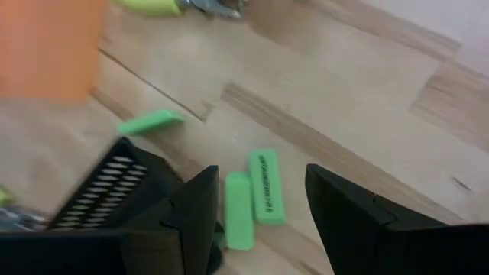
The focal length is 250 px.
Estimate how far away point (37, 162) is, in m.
0.273
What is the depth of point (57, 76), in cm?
27.0
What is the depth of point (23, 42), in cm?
28.8
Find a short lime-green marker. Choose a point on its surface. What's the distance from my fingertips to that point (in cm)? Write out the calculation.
Where the fingertips would meet: pixel (268, 180), depth ≈ 10.9 cm
Short lime-green marker: pixel (153, 121), depth ≈ 20.8 cm
Forward = object depth - fingertip depth = 20.8 - 10.9 = 9.9 cm
Right of the fingertips ≈ -8.5 cm
Down from the fingertips ≈ -3.1 cm
Distance = √(forward² + right² + down²) = √(9.9² + (-8.5)² + (-3.1)²) = 13.4 cm
